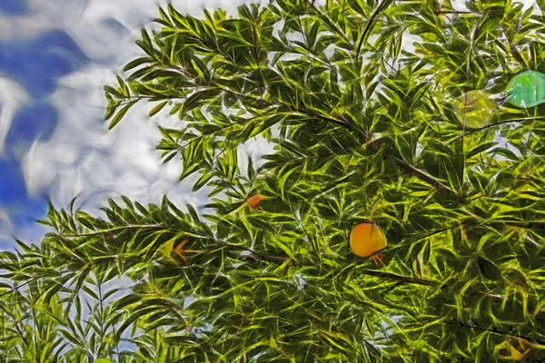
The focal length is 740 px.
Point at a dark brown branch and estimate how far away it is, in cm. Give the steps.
Pixel: (360, 269)
Endpoints: (236, 246), (432, 282)
Apparent size = √((432 - 236)² + (282 - 246)²) = 199 px
Real size ≈ 32.3 cm
Depth = focal length · real size / apparent size = 740 · 32.3 / 199 = 120.1 cm
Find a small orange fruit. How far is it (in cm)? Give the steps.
Pixel: (368, 240)
Endpoints: (354, 227), (381, 262)
Apparent size = √((381 - 354)² + (262 - 227)²) = 44 px
Real size ≈ 6.9 cm
Depth = focal length · real size / apparent size = 740 · 6.9 / 44 = 116.0 cm
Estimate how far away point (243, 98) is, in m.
1.266
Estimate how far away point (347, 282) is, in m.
1.186
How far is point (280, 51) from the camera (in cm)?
128.2
